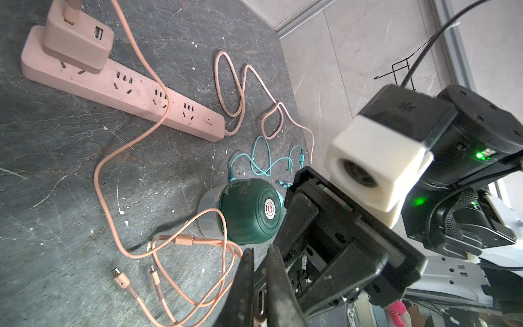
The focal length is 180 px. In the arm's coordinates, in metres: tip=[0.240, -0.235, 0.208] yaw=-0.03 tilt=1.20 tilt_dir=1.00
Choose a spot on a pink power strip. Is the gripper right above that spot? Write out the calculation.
Pink power strip: pixel (118, 87)
Spot straight below the gripper: (120, 255)
Offset right in the picture: about -0.060 m
Offset up in the picture: about 0.161 m
Picture right, in the arm's axes = (cos(yaw), sin(yaw)) = (cos(-0.03), sin(-0.03)) = (1.000, -0.030)
Picture up, in the arm's axes = (-sin(yaw), cos(yaw)) = (0.030, 1.000)
Move = offset right * picture right + offset up * picture up = -0.060 * (1.000, -0.030) + 0.161 * (0.030, 1.000) = (-0.055, 0.163) m
New position = tip + move = (0.240, -0.235) + (-0.055, 0.163) = (0.185, -0.072) m
Distance to move = sqrt((-0.055)^2 + 0.163^2) = 0.172 m
Lined up (within 0.02 m)? 0.172 >= 0.02, so no
